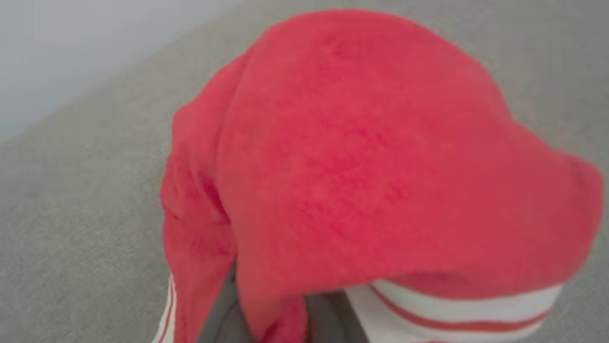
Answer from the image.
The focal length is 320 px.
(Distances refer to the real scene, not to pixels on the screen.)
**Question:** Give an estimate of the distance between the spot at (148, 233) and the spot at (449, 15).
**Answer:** 34.4 centimetres.

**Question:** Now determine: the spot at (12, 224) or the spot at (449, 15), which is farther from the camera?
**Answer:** The spot at (449, 15).

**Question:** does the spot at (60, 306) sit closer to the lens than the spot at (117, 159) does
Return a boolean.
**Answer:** True

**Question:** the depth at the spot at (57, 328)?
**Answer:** 20.4 centimetres.

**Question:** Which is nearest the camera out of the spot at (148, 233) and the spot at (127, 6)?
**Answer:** The spot at (148, 233).

